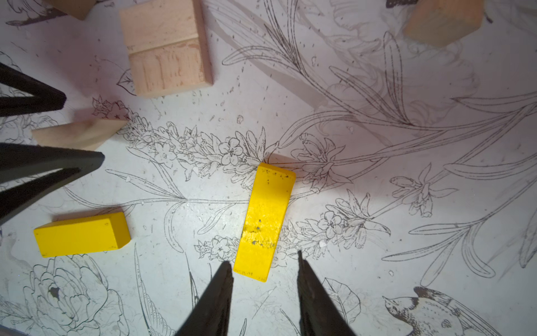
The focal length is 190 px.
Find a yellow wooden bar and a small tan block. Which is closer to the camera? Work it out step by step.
Yellow wooden bar: at (275, 180), depth ≈ 14.4 cm
Small tan block: at (442, 21), depth ≈ 10.7 cm
Comparison: 10.7 < 14.4
Answer: small tan block
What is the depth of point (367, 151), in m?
0.146
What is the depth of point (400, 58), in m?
0.133
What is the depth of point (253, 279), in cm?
17.8
